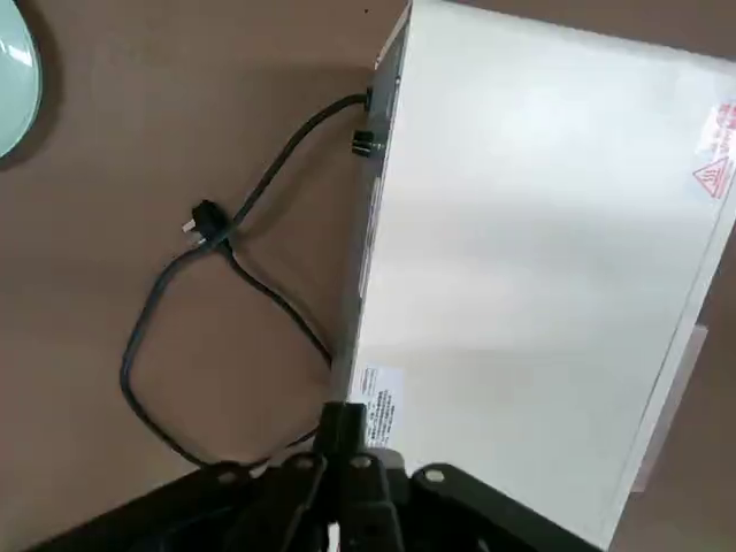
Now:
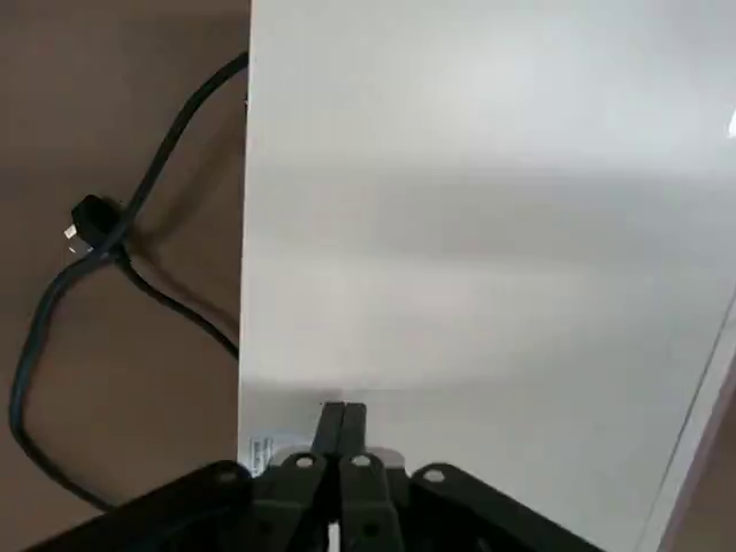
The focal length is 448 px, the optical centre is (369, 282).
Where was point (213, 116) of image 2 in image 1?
[305, 141]
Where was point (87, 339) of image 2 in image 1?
[189, 315]
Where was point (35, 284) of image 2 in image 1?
[153, 269]
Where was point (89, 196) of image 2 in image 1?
[204, 200]
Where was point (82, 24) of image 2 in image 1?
[213, 70]
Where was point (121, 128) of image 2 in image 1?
[233, 148]
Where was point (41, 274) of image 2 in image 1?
[159, 260]
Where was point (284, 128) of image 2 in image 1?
[413, 166]
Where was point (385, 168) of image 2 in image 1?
[472, 192]
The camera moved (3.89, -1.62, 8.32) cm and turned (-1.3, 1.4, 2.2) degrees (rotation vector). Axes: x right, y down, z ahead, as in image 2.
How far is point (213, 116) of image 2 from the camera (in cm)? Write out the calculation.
In image 1: (305, 141)
Lens distortion: small
Without the rotation = (305, 141) rotated by (1.3, -1.4, -2.2) degrees = (288, 132)
Shift in x = 288 - 213 = 75 px
Pixels from centre = 288 - 369 = -81 px
Depth = (focal length · move right - pixels from centre · move ahead) / shift = (448 · 3.89 - (-81) · 8.32) / 75 = (1742.72 - (-673.92)) / 75 = 2416.64 / 75 = 32.2 cm
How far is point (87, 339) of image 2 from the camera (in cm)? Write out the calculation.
In image 1: (189, 315)
Lens distortion: small
Without the rotation = (189, 315) rotated by (1.3, -1.4, -2.2) degrees = (178, 312)
Shift in x = 178 - 87 = 91 px
Pixels from centre = 178 - 369 = -191 px
Depth = (focal length · move right - pixels from centre · move ahead) / shift = (448 · 3.89 - (-191) · 8.32) / 91 = (1742.72 - (-1589.12)) / 91 = 3331.84 / 91 = 36.6 cm
